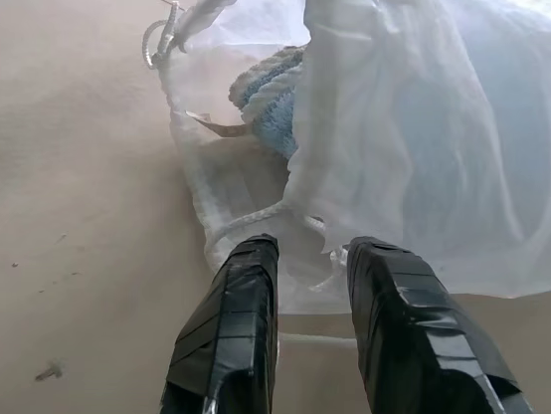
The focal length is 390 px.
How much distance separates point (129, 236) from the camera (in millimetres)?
163

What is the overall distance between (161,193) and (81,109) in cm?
8.4

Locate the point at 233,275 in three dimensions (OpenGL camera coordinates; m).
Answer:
(-0.008, -0.013, -0.072)

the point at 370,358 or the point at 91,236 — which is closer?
the point at 370,358

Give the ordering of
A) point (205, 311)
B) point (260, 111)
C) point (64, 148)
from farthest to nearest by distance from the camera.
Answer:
point (64, 148) → point (260, 111) → point (205, 311)

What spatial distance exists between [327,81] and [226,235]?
67 millimetres

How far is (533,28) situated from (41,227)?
0.642 ft

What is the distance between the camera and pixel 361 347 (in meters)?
0.079

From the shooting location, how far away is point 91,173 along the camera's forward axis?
18.7cm

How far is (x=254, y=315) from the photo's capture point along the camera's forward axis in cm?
6.3

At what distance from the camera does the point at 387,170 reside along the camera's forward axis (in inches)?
4.33

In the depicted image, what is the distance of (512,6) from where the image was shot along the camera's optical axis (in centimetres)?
12.7

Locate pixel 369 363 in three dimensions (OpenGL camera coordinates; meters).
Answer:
(0.017, -0.029, -0.072)

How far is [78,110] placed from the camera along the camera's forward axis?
21.8cm

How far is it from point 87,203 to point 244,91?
0.086 m

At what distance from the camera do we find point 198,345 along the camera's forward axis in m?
0.060

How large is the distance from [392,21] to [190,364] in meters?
0.096

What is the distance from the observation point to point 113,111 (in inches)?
8.59

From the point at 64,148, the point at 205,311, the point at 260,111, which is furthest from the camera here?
the point at 64,148

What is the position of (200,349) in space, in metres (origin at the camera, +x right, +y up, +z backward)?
(-0.011, -0.022, -0.059)

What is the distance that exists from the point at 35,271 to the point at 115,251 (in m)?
0.031

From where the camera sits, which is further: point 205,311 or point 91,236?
point 91,236

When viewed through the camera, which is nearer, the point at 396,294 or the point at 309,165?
the point at 396,294
